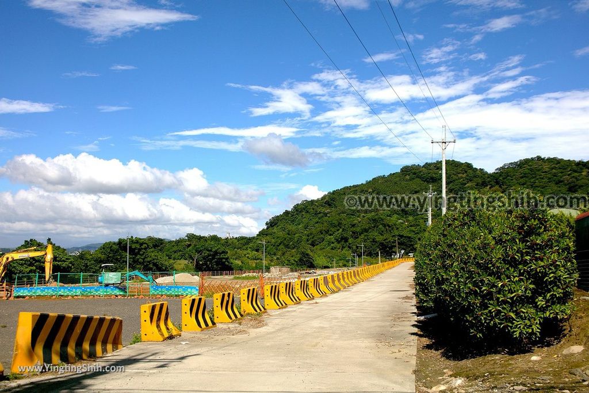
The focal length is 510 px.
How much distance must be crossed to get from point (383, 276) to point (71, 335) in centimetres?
4348

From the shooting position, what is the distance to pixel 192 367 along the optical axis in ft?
30.8

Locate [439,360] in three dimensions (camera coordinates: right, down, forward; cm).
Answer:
(292, 330, 1024)

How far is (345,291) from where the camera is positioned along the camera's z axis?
103 feet

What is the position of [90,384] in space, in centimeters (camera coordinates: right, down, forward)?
(-319, 292, 793)

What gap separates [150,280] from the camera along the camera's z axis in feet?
168

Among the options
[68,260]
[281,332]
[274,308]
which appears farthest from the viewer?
[68,260]

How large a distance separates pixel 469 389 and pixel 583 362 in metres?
1.66

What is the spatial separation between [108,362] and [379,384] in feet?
17.0

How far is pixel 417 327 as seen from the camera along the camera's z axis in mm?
15023

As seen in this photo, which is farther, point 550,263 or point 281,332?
point 281,332

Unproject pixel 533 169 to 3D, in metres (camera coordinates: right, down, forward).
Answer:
(32.80, -3.71, 69.81)

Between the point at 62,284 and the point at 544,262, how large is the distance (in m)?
50.1

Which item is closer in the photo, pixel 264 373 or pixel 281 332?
pixel 264 373

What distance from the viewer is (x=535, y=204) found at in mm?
9250

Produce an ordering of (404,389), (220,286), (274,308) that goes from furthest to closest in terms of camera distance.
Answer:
(220,286)
(274,308)
(404,389)

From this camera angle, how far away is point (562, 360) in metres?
7.66

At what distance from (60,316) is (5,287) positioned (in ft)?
130

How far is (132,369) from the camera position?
9.12 m

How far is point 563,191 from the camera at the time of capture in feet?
165

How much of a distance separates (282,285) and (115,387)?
1456cm

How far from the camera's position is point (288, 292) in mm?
22797
